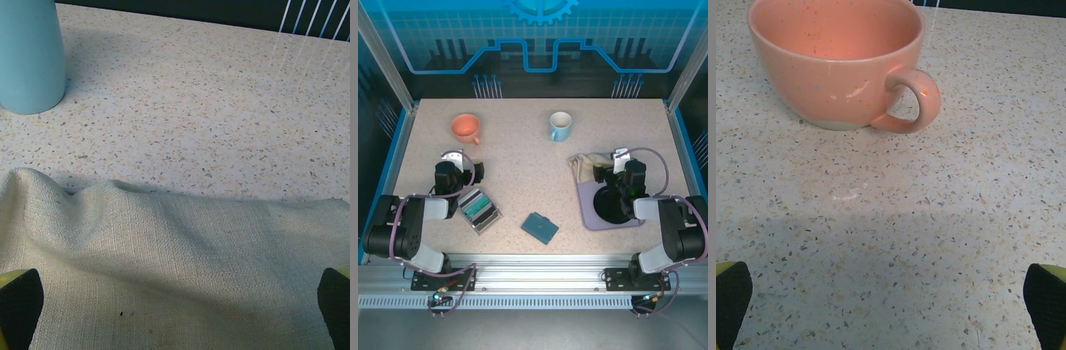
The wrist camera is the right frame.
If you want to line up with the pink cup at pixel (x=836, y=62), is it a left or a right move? Easy: left.
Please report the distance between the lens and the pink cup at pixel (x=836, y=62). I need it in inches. It's roughly 6.1 inches from the lens.
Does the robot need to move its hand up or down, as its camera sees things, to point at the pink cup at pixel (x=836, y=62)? Go up to aim at the pink cup at pixel (x=836, y=62).
